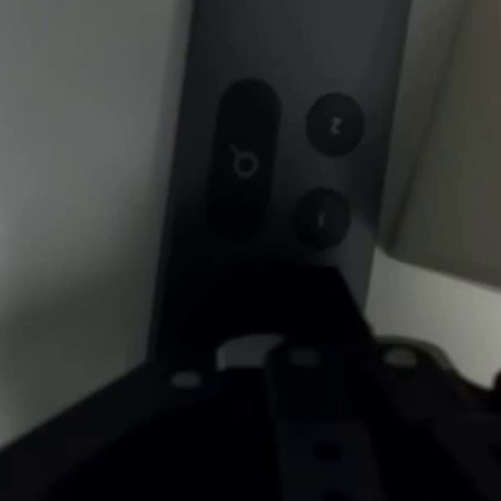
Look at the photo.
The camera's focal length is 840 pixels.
> the long oval button at 249,111 how wide
0.013 metres.
> How much distance separates the camera from the long oval button at 249,111?
[A] 0.169 metres
[B] 0.274 metres
[C] 0.104 metres
[D] 0.444 metres
A
> How long is the long oval button at 249,111 please?
[A] 0.075 metres
[B] 0.032 metres
[C] 0.049 metres
[D] 0.114 metres
B
